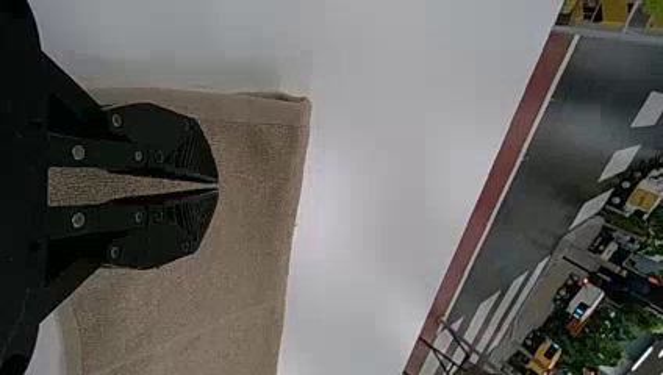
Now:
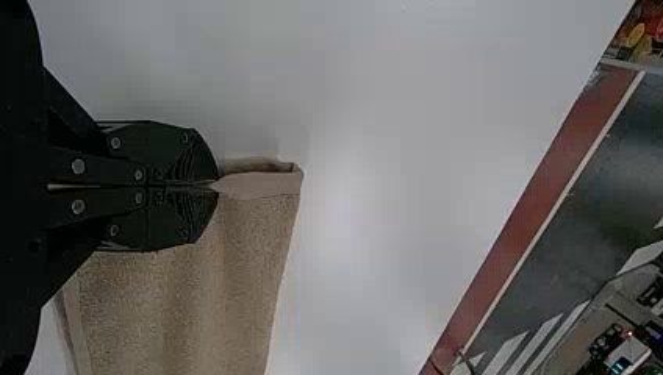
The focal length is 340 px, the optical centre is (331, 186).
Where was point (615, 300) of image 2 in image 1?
[570, 252]
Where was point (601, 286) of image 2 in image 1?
[557, 242]
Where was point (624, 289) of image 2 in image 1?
[577, 241]
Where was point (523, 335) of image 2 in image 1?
[495, 295]
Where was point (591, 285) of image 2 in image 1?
[549, 241]
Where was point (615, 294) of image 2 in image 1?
[569, 247]
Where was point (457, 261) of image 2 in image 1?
[449, 216]
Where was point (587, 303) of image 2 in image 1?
[547, 259]
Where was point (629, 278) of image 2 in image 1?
[580, 231]
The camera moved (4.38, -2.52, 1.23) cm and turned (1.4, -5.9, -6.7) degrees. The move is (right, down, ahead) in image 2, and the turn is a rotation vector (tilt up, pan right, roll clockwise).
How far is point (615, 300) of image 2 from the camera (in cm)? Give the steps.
Same point in image 1: (570, 252)
Lens distortion: small
Corrected for the turn = (570, 252) rotated by (-1.4, 5.9, 6.7) degrees = (617, 299)
Shift in x = 617 - 615 = 2 px, too small to triangulate
Depth: about 549.0 cm
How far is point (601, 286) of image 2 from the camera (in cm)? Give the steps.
Same point in image 1: (557, 242)
Lens distortion: small
Corrected for the turn = (557, 242) rotated by (-1.4, 5.9, 6.7) degrees = (603, 286)
Shift in x = 603 - 601 = 2 px, too small to triangulate
Depth: about 515.3 cm
